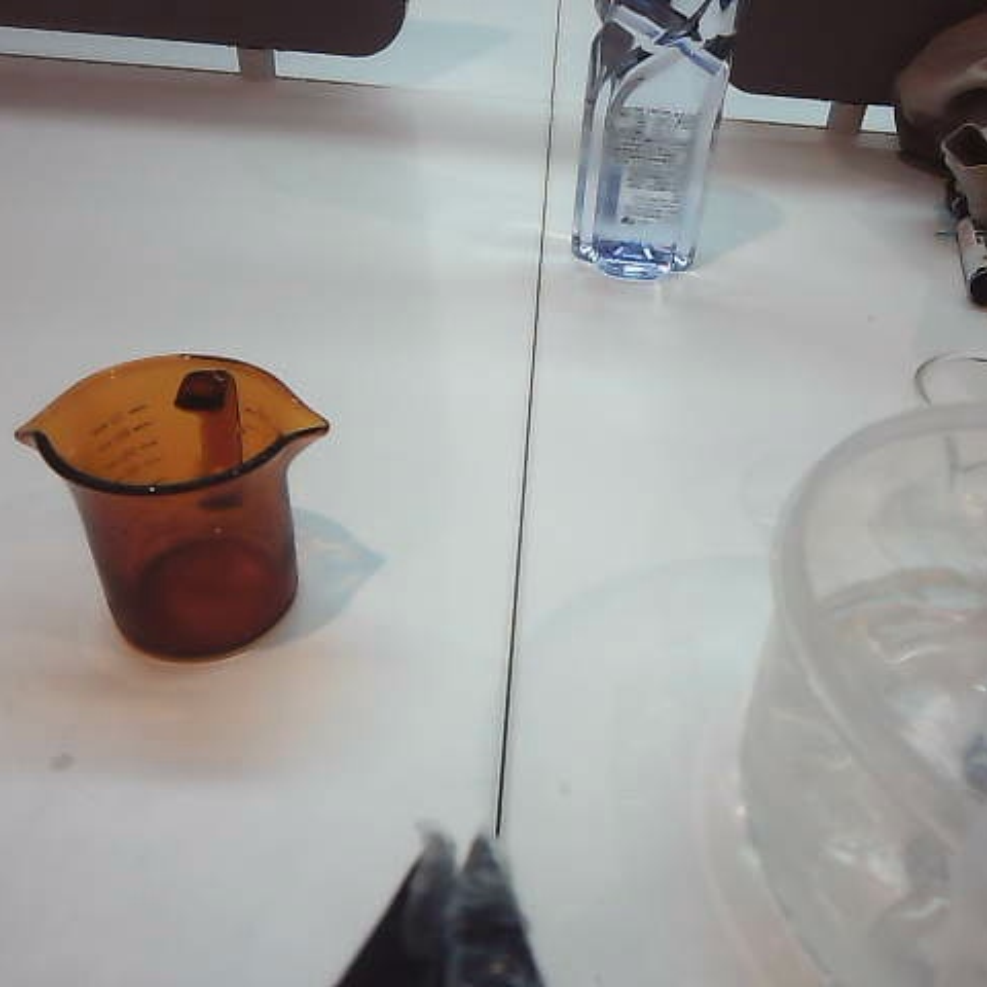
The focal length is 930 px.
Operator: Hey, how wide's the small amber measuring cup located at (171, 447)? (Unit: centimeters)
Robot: 6.4
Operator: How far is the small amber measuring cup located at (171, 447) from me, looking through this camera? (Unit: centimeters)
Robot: 25.9
